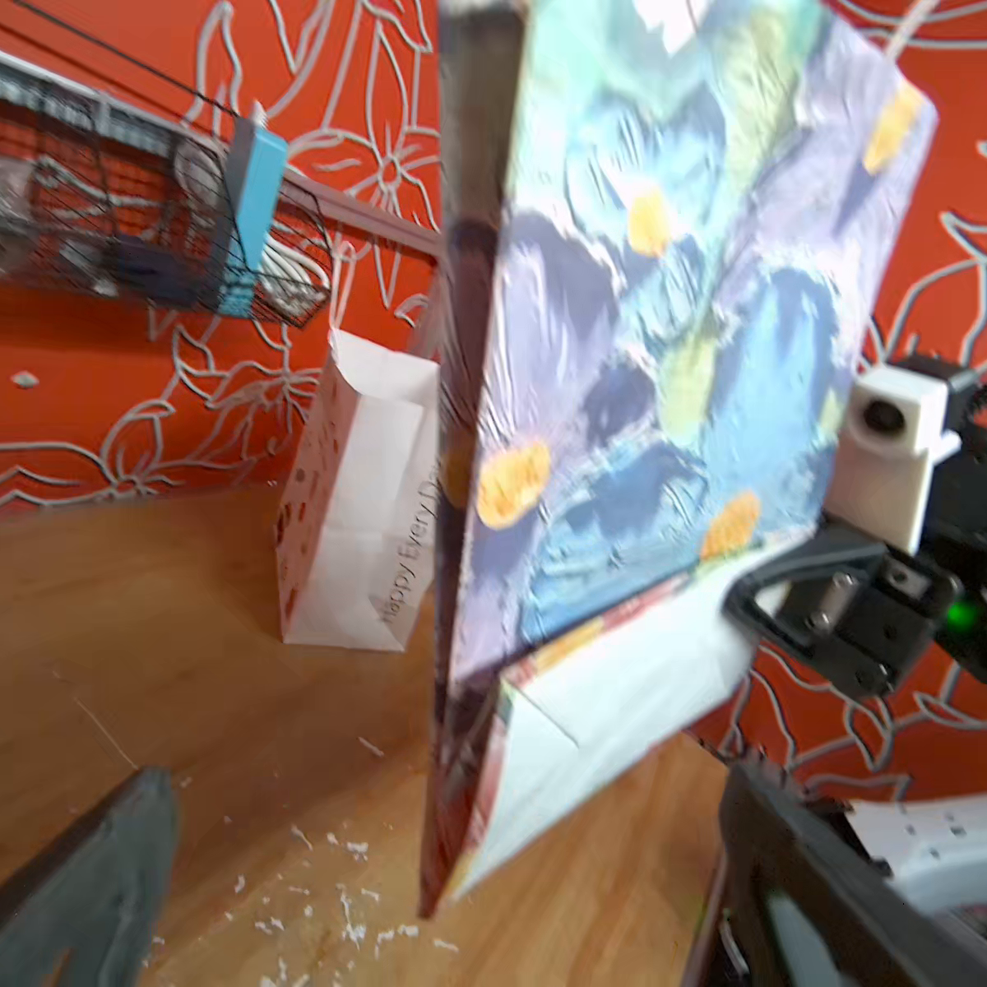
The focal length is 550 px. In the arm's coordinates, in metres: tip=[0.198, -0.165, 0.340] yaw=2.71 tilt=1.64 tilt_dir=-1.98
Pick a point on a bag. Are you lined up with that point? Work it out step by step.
Bag: at (669, 340)
Going straight down, the gripper lands: below the image
Gap right in the image ~ 0.040 m
Gap up in the image ~ 0.089 m
Image right, in the arm's axes = (cos(yaw), sin(yaw)) = (cos(2.71), sin(2.71)) = (-0.908, 0.418)
Image up, in the arm's axes = (-sin(yaw), cos(yaw)) = (-0.418, -0.908)
Move = gap right * image right + gap up * image up = 0.040 * (-0.908, 0.418) + 0.089 * (-0.418, -0.908) = (-0.074, -0.064) m
Goal = tip + move = (0.198, -0.165) + (-0.074, -0.064) = (0.124, -0.229) m
Length of the move = sqrt((-0.074)**2 + (-0.064)**2) = 0.098 m
Lined up (within 0.02 m)? 0.098 >= 0.02, so no
